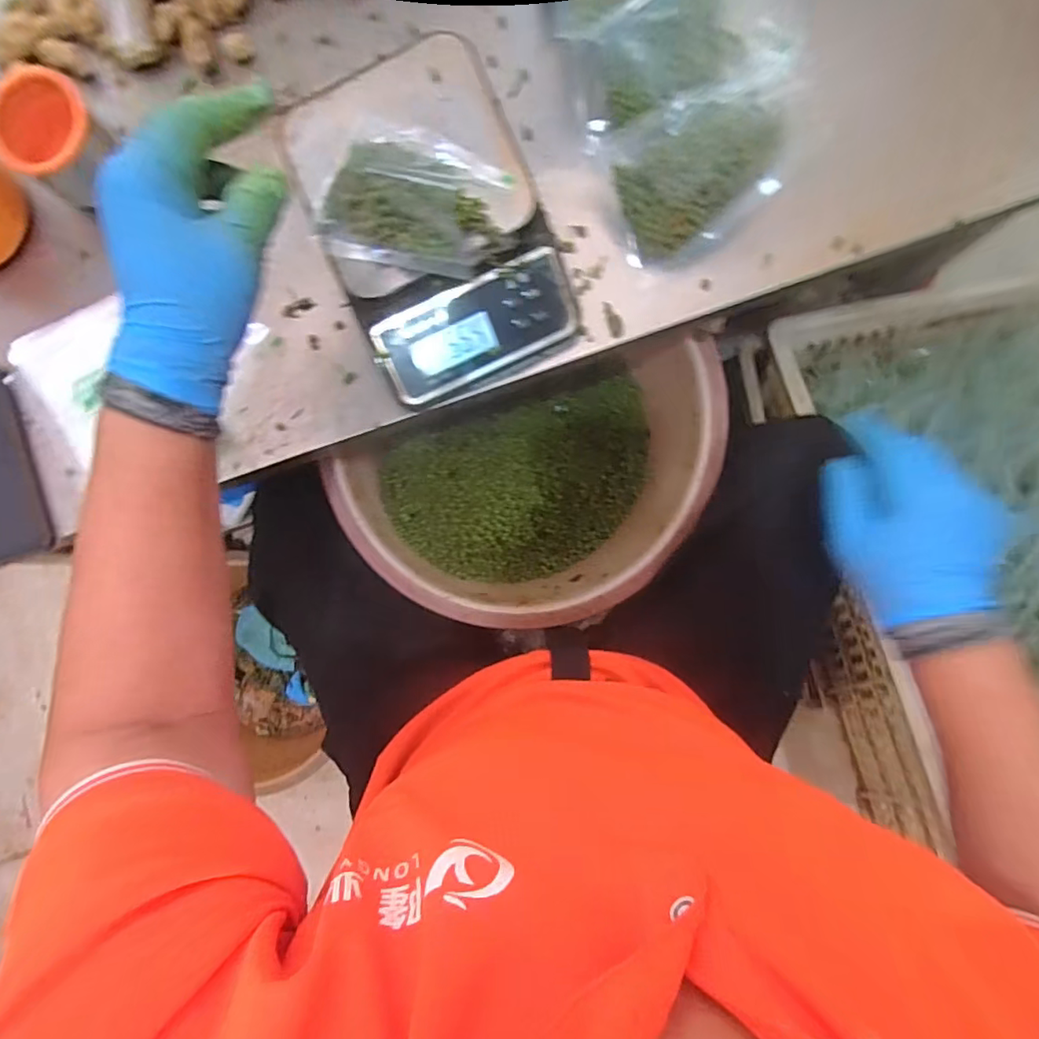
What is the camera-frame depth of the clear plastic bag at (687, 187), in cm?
38.1
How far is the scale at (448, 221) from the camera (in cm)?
38.5
